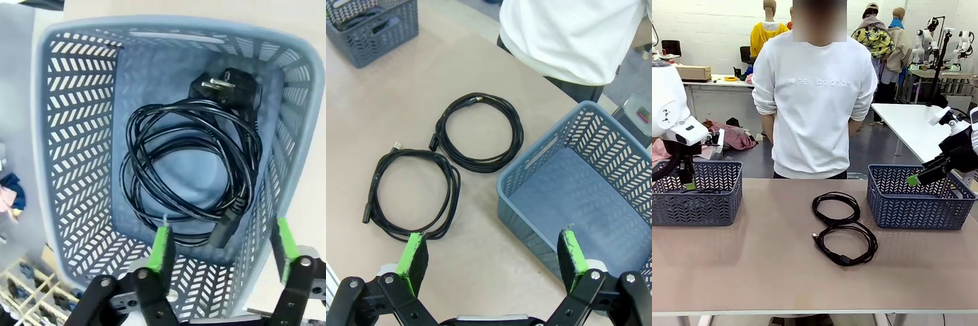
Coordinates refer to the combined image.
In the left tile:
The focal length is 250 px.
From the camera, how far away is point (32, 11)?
135.1 centimetres

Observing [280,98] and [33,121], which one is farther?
[33,121]

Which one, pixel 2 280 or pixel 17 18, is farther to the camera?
pixel 2 280

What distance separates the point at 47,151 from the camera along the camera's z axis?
0.751 ft

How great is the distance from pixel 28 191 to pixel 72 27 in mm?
2180

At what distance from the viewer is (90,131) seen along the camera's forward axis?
28.5cm

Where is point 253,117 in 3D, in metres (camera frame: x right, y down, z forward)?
(0.092, -0.048, 0.240)

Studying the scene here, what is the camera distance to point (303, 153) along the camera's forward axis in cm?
13.6

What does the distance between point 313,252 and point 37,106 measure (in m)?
0.24

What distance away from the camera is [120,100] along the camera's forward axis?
1.004 feet

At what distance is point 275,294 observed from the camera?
0.32 m

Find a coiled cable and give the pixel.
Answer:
(134, 170)

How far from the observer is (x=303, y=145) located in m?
0.13

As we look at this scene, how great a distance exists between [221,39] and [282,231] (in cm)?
13.5

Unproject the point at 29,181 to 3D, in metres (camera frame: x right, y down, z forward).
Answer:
(-1.161, 0.158, 1.927)

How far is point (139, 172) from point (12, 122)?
1.96 m

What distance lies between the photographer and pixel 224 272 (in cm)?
32.3

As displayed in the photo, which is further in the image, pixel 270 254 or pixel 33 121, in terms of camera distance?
pixel 33 121
